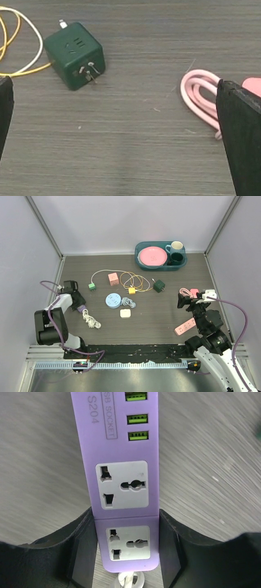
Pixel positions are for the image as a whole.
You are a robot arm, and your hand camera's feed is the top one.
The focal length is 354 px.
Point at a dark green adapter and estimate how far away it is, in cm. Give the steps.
Pixel: (74, 57)
Opposite edges: (59, 30), (93, 80)
Size in pixels = √((93 - 59)² + (80 - 30)²) = 60 px
Actual size ≈ 7.6 cm
Depth = focal length · actual size / size in pixels = 354 · 7.6 / 60 = 44.8 cm
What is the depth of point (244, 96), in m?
0.119
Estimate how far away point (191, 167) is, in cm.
38.4
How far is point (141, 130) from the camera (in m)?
0.416
